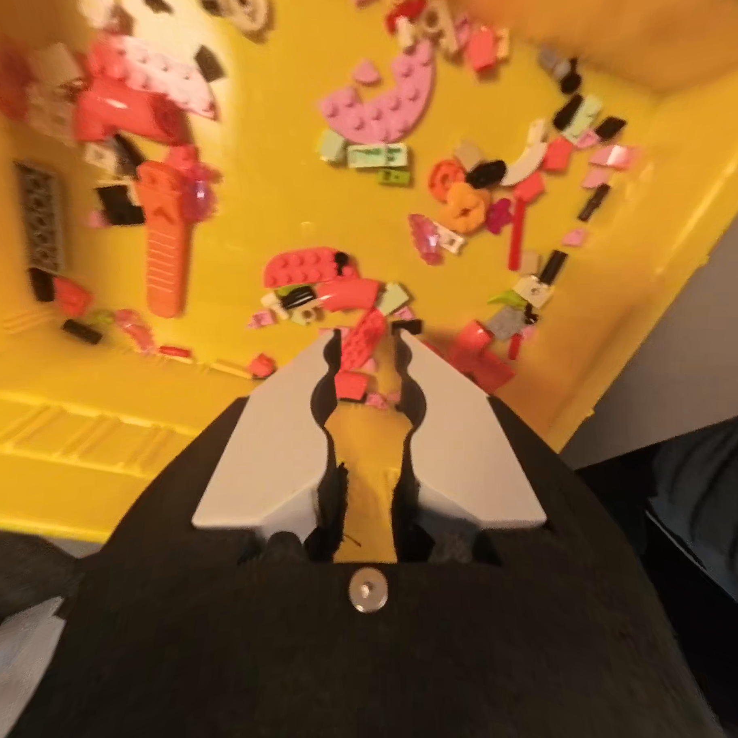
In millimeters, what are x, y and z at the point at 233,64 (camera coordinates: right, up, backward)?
(-53, 120, -128)

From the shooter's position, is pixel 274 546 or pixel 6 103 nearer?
pixel 274 546

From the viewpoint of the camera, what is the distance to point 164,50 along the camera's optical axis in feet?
0.41

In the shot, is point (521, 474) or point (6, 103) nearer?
point (521, 474)

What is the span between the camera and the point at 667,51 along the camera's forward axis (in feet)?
0.36

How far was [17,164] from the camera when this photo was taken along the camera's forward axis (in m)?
0.14

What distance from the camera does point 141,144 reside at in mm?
141

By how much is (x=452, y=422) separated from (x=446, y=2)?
0.487 feet

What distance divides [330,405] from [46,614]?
2.34 m

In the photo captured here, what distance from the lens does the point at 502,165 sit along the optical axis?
136mm

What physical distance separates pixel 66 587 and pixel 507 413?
2320 mm

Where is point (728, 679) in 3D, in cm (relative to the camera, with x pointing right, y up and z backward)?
(31.7, -27.3, -28.5)

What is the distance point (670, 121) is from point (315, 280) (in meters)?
0.16

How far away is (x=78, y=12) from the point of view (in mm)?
121

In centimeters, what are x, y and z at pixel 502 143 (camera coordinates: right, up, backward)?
(5.8, 9.8, -14.1)

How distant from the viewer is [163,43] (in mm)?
125

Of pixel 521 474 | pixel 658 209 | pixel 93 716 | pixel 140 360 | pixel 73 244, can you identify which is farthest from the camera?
pixel 140 360

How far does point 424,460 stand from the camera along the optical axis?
0.08 m

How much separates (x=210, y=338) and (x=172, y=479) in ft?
0.43

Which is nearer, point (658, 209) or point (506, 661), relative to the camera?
point (506, 661)

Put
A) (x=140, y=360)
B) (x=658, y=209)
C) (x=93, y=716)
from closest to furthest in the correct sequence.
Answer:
(x=93, y=716) < (x=658, y=209) < (x=140, y=360)

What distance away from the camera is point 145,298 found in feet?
0.57

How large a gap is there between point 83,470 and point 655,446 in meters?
0.49
